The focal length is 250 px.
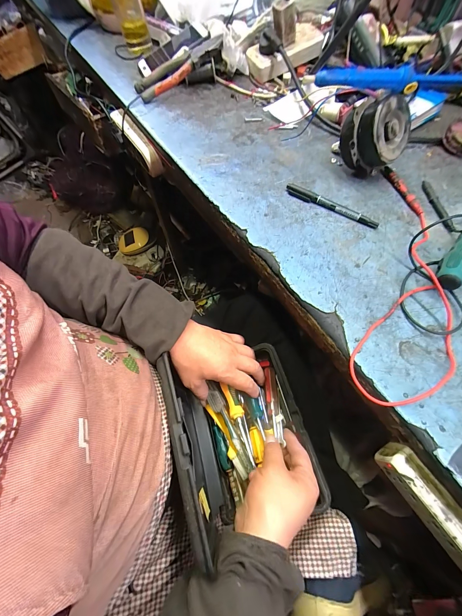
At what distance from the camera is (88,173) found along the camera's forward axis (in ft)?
4.446

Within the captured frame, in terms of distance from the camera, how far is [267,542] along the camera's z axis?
25.2cm

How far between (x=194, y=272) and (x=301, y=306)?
3.418 ft

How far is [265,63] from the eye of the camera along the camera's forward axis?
0.500 m

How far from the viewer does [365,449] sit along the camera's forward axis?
64.5cm

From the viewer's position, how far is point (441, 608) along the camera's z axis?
781 mm

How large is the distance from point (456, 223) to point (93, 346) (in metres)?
0.493

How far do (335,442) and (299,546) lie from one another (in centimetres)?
40.7

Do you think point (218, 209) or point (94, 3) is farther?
point (94, 3)

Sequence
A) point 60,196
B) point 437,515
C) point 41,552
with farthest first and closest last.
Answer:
point 60,196 > point 437,515 > point 41,552

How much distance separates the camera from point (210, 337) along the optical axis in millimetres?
378

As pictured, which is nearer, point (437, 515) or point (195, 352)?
point (437, 515)

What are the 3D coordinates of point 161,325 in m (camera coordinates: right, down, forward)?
(-0.092, 0.023, 0.335)

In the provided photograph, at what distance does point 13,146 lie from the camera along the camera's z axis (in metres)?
1.513

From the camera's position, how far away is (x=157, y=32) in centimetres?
55.0

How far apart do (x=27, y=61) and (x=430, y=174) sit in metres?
1.407

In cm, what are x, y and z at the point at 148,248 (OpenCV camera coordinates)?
(-39.9, -28.7, 121.4)

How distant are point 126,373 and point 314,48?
689 mm

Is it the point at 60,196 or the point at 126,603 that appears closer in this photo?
the point at 126,603

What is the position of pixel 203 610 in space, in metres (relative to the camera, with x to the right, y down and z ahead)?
(-0.025, 0.275, 0.228)

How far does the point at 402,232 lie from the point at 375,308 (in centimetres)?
13.4

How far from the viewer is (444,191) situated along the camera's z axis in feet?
1.222

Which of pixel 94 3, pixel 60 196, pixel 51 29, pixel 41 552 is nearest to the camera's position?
pixel 41 552
